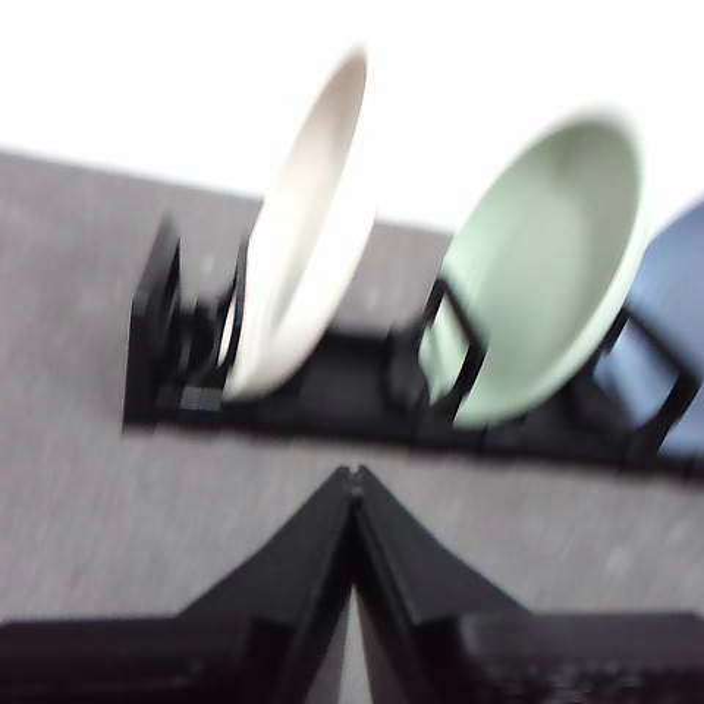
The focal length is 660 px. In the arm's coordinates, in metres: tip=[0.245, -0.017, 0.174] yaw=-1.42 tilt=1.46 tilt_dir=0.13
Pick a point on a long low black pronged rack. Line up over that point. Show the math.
Long low black pronged rack: at (355, 390)
Spot straight below the gripper: below the picture
Gap right in the picture ≈ 0.033 m
Gap up in the picture ≈ 0.293 m
Picture right, in the arm's axes = (cos(yaw), sin(yaw)) = (cos(-1.42), sin(-1.42)) = (0.150, -0.989)
Picture up, in the arm's axes = (-sin(yaw), cos(yaw)) = (0.989, 0.150)
Move = gap right * picture right + gap up * picture up = 0.033 * (0.150, -0.989) + 0.293 * (0.989, 0.150) = (0.295, 0.011) m
Goal = tip + move = (0.245, -0.017) + (0.295, 0.011) = (0.540, -0.006) m
Length of the move = sqrt(0.295^2 + 0.011^2) = 0.295 m
Lined up to begin with (within 0.02 m)? 0.295 >= 0.02, so no
